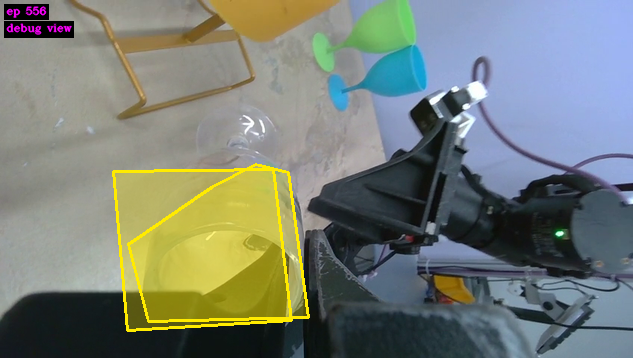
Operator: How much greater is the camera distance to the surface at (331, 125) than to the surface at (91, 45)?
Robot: 32.9cm
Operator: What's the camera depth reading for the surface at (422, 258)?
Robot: 90.2cm
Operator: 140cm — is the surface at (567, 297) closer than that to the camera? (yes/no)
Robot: Yes
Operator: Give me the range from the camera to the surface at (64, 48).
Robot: 26.5cm
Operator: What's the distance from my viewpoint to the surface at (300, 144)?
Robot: 52.5cm
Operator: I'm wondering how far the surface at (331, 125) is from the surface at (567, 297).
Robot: 72.8cm
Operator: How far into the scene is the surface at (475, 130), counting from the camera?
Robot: 73.3cm
